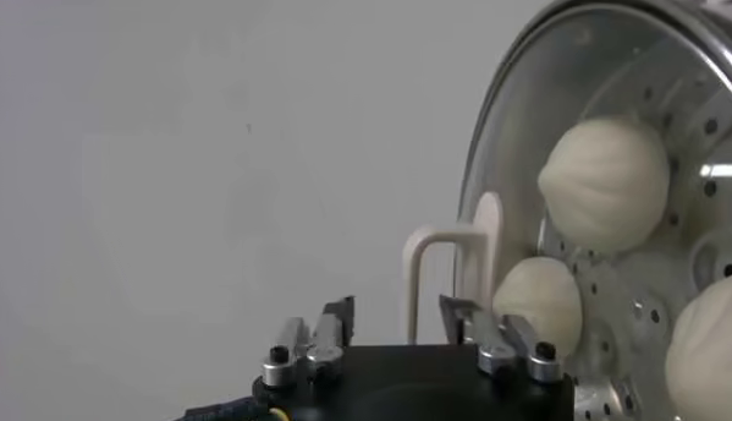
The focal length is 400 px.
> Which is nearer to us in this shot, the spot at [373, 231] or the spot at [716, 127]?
The spot at [716, 127]
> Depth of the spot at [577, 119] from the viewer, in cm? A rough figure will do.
29 cm
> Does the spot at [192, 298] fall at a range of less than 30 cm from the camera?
No
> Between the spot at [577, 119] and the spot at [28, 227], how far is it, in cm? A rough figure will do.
69 cm
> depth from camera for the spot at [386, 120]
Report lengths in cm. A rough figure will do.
54 cm
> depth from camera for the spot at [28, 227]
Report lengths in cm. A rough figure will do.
57 cm
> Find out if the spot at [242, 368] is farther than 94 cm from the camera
No
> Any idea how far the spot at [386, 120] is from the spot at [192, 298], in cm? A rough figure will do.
37 cm
